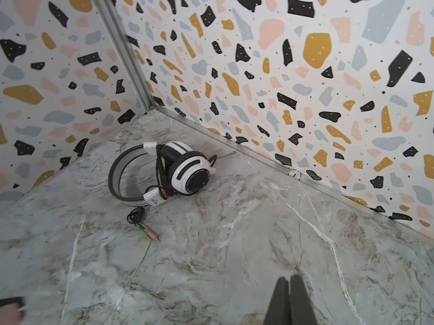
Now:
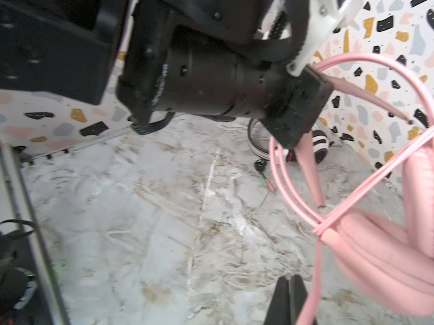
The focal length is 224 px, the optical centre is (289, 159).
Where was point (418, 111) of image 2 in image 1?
[279, 95]
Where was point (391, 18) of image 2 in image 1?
[209, 8]
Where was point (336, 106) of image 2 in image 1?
[217, 113]
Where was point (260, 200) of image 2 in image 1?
[140, 256]
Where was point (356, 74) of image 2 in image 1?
[213, 75]
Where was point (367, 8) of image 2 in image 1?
[184, 4]
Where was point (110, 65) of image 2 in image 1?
moved
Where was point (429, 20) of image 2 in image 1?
[239, 0]
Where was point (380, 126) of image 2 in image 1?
[260, 120]
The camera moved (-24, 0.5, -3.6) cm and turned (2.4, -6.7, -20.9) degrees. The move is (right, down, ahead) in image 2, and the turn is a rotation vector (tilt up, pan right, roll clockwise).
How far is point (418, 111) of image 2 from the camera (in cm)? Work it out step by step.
In image 1: (279, 95)
Lens distortion: small
Without the rotation = (279, 95) rotated by (-2.4, 6.7, 20.9) degrees = (326, 110)
Parallax in x = 326 - 418 = -92 px
Pixels from centre = 326 - 289 = 37 px
Depth = (focal length · move right - pixels from centre · move ahead) / parallax = (224 · (-24) - 37 · (-3.6)) / (-92) = (-5376 - (-133.2)) / (-92) = -5242.8 / (-92) = 57.0 cm
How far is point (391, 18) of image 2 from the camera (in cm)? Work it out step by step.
In image 1: (209, 8)
Lens distortion: small, but non-square pixels can throw off triangulation
Estimated depth ≈ 52.9 cm
